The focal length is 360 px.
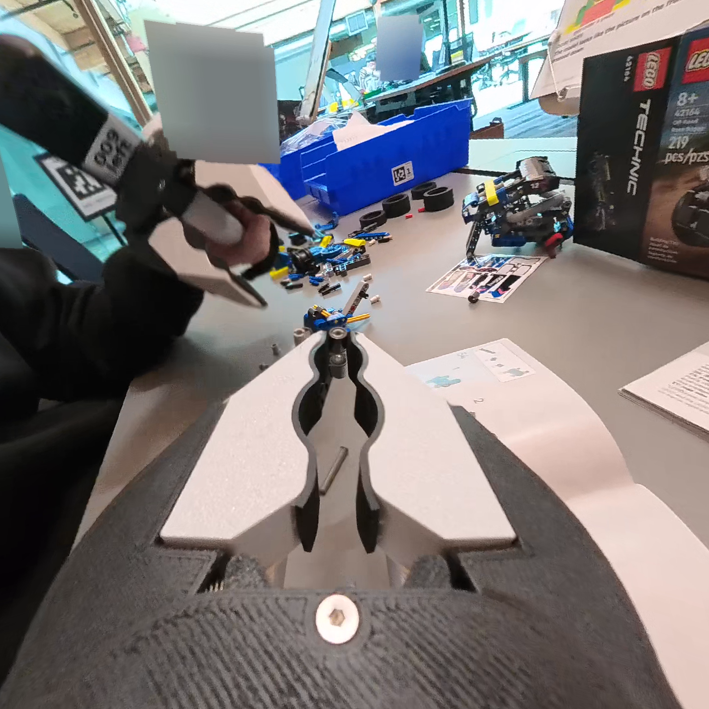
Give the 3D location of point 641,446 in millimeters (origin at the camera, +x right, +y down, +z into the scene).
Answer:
(137, 45, 178)

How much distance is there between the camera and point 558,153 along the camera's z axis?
59.9 cm

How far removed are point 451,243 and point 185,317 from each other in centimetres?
31.5

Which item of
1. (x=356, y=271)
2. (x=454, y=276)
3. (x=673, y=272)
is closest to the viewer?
(x=673, y=272)

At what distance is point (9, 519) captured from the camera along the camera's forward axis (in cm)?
23.2

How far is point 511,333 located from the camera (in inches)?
10.84

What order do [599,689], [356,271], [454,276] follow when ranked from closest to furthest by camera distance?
[599,689] → [454,276] → [356,271]

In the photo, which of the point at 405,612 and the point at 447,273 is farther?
the point at 447,273

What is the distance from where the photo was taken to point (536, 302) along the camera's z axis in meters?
0.297

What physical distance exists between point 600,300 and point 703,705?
235 mm

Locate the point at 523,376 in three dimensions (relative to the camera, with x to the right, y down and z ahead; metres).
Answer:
(0.098, 0.014, 0.217)

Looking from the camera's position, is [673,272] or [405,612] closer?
[405,612]

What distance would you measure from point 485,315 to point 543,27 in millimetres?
5965

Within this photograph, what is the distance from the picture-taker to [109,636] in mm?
48

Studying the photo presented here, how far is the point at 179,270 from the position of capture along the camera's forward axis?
0.216 metres

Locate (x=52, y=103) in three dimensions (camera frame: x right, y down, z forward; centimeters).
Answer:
(-16.5, -13.6, 19.4)

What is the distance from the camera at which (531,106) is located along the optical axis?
4.356 metres

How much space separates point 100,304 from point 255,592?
1.345 feet

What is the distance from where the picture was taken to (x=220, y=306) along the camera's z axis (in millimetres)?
490

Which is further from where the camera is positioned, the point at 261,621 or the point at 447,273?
the point at 447,273

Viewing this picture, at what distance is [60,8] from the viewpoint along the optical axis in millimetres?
4436

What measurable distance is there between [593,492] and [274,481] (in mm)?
158

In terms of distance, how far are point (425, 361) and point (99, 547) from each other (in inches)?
9.33
